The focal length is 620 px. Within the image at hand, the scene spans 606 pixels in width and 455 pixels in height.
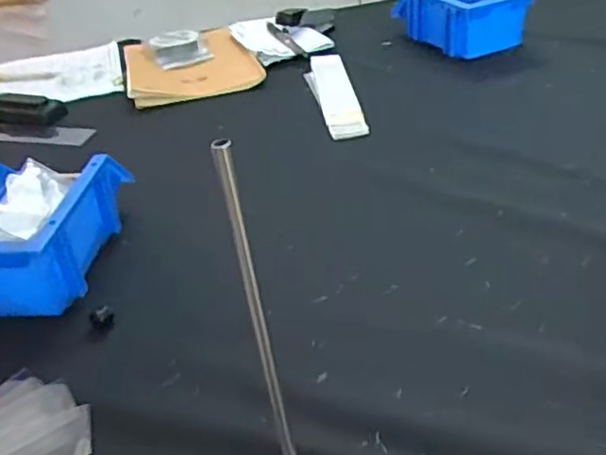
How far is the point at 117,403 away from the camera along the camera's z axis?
0.423m

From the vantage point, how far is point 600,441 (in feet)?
1.209

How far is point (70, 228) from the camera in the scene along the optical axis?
1.609 ft

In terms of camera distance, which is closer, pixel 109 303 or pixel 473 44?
pixel 109 303

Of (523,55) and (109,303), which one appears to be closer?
(109,303)

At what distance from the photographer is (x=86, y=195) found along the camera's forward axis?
0.524 metres

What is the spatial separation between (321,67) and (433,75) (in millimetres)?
154

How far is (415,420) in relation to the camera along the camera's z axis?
395 millimetres

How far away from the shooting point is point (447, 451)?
1.229 ft

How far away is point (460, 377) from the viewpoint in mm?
420

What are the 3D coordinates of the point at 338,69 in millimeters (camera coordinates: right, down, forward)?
(48, -216, 852)

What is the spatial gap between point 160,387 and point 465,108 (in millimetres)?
493

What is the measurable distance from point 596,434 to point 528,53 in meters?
0.607

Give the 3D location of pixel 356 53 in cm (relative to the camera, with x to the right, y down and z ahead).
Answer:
(7.7, -25.0, 89.5)

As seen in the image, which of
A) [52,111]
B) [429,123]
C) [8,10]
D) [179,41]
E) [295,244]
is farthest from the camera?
[8,10]

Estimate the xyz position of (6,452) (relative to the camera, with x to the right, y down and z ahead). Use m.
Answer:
(-0.187, 0.142, 0.392)

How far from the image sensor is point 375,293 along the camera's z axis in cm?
49.1

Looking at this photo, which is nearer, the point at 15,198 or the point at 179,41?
the point at 15,198

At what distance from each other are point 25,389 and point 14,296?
74mm

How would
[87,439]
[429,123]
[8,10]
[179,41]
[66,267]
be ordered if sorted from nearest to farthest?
1. [87,439]
2. [66,267]
3. [429,123]
4. [179,41]
5. [8,10]

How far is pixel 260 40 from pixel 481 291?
0.596 m

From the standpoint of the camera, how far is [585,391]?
39.7cm

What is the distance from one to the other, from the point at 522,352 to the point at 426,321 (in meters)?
0.071
